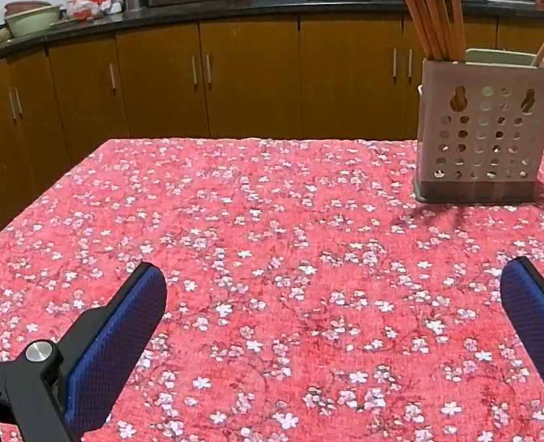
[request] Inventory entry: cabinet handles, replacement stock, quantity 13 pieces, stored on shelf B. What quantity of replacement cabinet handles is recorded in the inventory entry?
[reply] 13 pieces
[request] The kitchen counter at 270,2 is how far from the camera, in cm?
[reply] around 140 cm
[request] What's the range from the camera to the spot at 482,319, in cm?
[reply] around 25 cm
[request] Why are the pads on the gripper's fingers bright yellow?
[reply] The pads on the gripper's fingers are blue, not yellow.
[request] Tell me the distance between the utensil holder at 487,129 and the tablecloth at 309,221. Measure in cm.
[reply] around 19 cm
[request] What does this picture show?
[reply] The picture shows a gripper's view of a kitchen table with a floral covering and a holder of chopsticks, in front of wooden cabinets.
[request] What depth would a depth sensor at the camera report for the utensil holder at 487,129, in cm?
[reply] around 33 cm
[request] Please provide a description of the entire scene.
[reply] A table covered with a pinkish-red floral cloth fills most of the view, and a perforated plastic holder containing chopsticks stands on its right side. Behind the table are wooden cabinets beneath a dark countertop, with some bowls at the upper left. Parts of a gripper with blue pads appear at the left and right edges.
